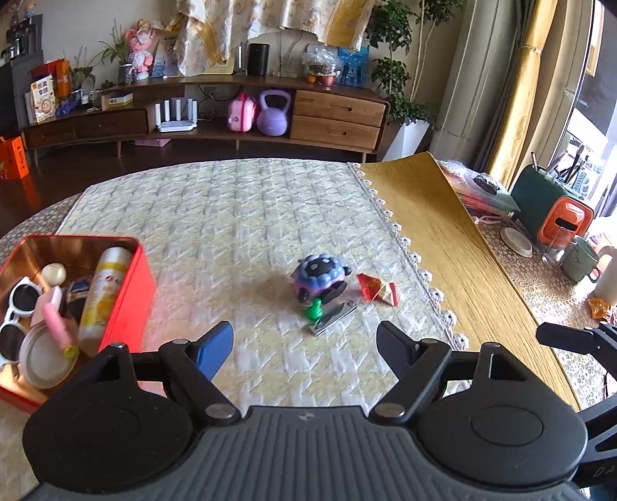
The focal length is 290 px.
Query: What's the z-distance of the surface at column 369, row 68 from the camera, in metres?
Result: 1.502
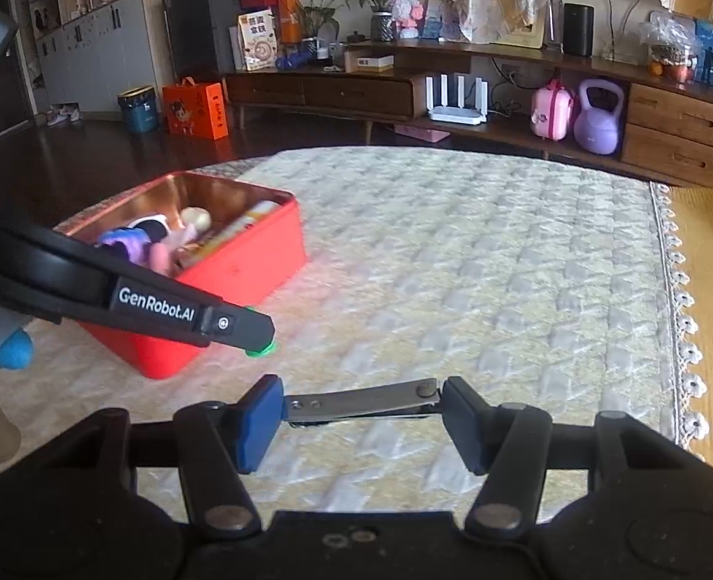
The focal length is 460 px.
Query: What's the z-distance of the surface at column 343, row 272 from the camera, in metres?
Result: 0.394
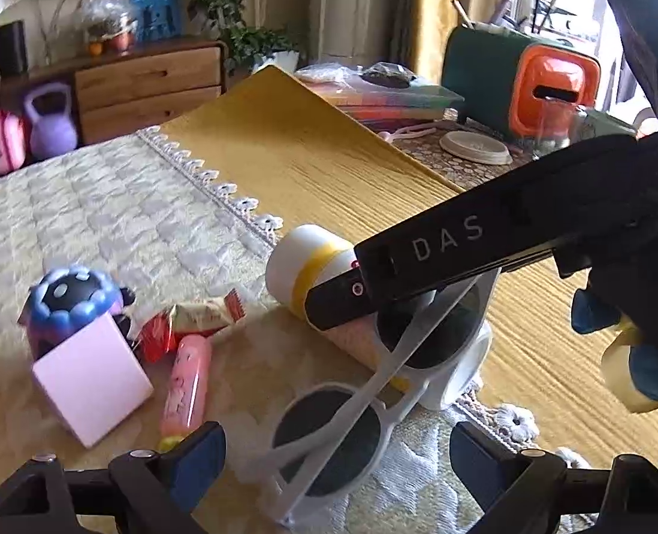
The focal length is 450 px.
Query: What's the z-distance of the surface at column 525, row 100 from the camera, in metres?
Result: 0.483
